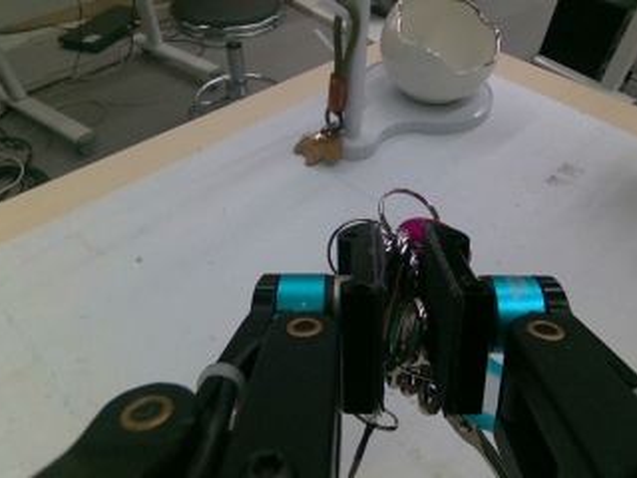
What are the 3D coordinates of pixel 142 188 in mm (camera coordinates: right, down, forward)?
(-165, -48, 423)

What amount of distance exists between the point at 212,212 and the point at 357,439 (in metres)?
0.235

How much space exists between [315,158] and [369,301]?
0.382 meters

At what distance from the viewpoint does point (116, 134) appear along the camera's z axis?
1.574 meters

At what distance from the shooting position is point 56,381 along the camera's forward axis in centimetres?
29.4

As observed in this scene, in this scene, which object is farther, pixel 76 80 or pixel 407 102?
pixel 76 80

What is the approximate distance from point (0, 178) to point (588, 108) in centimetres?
157.4

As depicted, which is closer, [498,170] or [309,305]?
[309,305]

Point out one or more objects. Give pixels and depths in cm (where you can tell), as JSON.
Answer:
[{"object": "small brown charm", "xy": [321, 150], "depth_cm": 44.9}, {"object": "egg-shaped white bowl", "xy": [438, 48]}]

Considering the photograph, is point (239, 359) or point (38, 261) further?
point (38, 261)

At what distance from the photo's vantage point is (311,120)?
0.505m

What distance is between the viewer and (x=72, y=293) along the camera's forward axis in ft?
1.119

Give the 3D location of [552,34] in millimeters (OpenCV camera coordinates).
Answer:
(1090, -953, 1904)

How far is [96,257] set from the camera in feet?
1.198

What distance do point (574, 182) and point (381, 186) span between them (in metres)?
0.209

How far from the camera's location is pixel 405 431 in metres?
0.267

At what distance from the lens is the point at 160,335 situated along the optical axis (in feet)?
1.036

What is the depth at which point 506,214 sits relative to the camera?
40.0 centimetres
